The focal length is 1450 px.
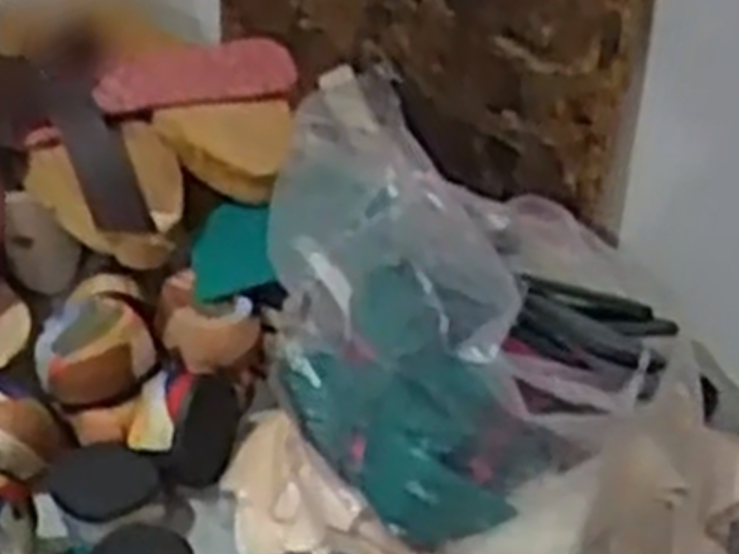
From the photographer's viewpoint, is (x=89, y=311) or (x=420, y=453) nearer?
(x=420, y=453)

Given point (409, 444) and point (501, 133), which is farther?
point (501, 133)

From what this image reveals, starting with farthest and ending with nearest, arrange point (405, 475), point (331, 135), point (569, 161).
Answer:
point (569, 161), point (331, 135), point (405, 475)

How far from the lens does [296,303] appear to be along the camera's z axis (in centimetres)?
71.7

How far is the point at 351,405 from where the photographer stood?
2.252 ft

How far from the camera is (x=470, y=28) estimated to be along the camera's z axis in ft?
2.797

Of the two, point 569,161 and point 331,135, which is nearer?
point 331,135

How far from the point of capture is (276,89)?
34.27 inches

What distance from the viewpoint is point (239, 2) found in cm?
104.7

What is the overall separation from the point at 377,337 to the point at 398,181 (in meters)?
0.076

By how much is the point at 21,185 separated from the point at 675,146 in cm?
36.7

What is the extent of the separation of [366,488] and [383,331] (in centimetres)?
7.5

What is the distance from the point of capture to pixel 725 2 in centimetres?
70.2

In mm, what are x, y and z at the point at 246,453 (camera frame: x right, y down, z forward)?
(-66, 96, 791)

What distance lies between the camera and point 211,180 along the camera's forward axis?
859 mm

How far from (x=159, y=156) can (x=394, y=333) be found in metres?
0.231

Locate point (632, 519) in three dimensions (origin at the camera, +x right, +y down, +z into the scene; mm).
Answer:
(126, 116, 681)

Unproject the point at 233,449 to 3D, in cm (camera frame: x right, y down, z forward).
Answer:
(-7.4, 9.4, 79.5)

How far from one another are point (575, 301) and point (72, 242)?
0.294m

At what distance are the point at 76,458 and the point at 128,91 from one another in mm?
229

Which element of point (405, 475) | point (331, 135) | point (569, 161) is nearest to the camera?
point (405, 475)

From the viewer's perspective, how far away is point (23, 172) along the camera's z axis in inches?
33.34

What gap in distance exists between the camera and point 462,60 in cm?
87.3
